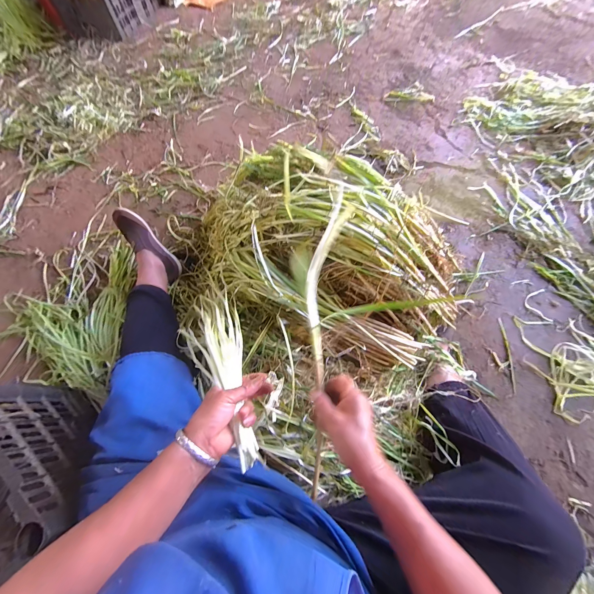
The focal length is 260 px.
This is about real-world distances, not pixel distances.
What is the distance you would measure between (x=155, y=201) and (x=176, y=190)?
8.7 centimetres

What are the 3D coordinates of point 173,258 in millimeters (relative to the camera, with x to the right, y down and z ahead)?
(-383, -120, 813)

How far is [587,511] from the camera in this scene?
2.018 ft

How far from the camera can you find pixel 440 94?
1286mm

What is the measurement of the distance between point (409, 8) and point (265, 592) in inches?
105.13

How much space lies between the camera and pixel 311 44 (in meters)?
1.476

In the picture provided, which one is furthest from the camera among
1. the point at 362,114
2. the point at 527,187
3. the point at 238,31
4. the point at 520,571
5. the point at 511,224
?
the point at 238,31

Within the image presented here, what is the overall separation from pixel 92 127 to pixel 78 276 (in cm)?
76.2

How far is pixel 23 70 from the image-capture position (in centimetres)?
140.1

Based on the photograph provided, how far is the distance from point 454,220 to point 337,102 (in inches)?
31.35

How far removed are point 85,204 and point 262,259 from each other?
0.858 metres

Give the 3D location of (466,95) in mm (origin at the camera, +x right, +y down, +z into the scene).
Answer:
(828, -985, 1284)

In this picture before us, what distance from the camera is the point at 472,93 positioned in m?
1.290

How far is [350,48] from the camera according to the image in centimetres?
145.7

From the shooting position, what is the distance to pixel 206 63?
4.574 ft

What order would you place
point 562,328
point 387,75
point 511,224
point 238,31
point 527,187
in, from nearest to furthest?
point 562,328 < point 511,224 < point 527,187 < point 387,75 < point 238,31

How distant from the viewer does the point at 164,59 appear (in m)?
1.410

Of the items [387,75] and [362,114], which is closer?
[362,114]

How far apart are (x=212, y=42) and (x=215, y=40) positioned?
2.0 cm

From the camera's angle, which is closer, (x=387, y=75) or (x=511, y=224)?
(x=511, y=224)

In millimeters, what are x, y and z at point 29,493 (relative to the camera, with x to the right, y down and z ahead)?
(-399, 293, 392)

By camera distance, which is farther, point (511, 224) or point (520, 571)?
point (511, 224)

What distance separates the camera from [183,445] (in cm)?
33.1
